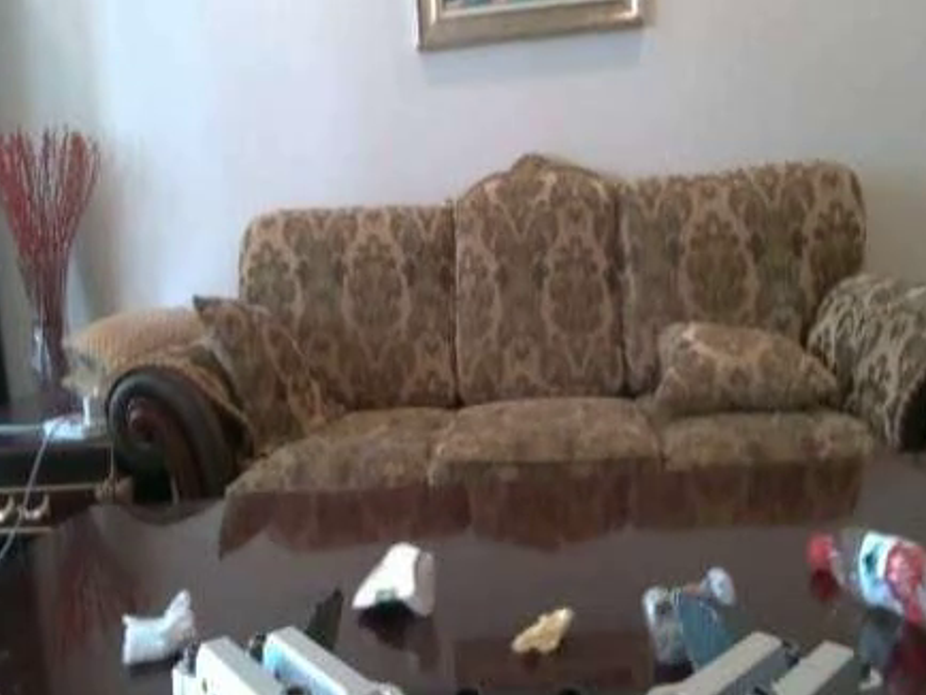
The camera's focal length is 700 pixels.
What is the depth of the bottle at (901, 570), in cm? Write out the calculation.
True span: about 7.1 cm
Edges: (884, 605), (915, 544)
Apparent span = sqrt((915 - 884)^2 + (605 - 544)^2) = 68 px
Depth = focal length * true span / apparent span = 700 * 7.1 / 68 = 73.1 cm
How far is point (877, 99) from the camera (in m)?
2.382
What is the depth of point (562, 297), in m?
2.247
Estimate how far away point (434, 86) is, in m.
2.554
